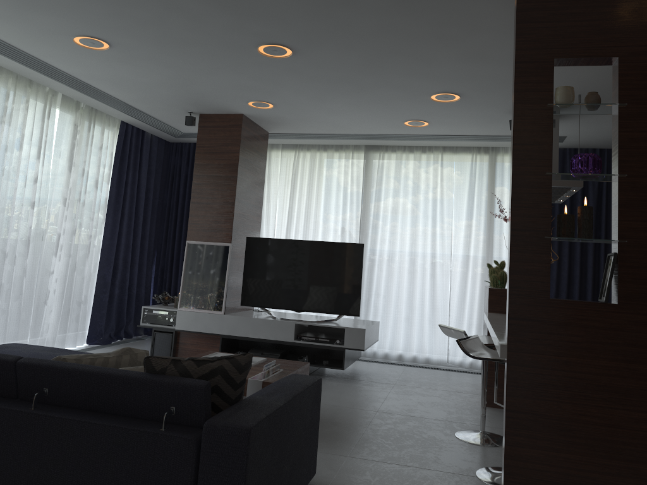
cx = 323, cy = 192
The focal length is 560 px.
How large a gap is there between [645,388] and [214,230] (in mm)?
4170

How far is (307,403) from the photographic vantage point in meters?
2.55

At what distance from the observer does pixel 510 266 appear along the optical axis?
2.55 metres

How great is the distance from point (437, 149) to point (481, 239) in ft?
3.86

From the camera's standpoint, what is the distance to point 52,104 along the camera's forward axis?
5468 mm

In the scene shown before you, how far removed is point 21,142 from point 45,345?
1.99 m

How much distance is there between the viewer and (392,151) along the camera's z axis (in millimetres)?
6890

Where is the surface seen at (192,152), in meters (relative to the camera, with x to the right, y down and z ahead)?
(-1.75, -0.54, 7.43)

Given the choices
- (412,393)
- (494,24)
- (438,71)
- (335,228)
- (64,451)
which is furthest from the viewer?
(335,228)

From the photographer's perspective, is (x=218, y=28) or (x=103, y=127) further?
(x=103, y=127)

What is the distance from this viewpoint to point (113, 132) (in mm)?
6383

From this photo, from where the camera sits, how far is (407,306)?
21.5ft

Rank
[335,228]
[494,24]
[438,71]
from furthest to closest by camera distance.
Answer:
[335,228], [438,71], [494,24]

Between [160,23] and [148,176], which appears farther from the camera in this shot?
[148,176]

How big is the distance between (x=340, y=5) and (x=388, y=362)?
440 centimetres

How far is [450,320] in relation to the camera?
21.0ft

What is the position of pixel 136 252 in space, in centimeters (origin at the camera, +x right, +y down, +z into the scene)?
(-230, 74, 686)

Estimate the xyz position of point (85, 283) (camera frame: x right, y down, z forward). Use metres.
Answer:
(-2.55, 0.97, 5.98)

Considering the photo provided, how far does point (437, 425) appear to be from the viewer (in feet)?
12.8

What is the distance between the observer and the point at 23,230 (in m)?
5.18

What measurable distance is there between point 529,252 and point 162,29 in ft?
8.97

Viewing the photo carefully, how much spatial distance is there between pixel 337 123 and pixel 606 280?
3743 mm

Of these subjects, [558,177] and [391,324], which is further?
[391,324]
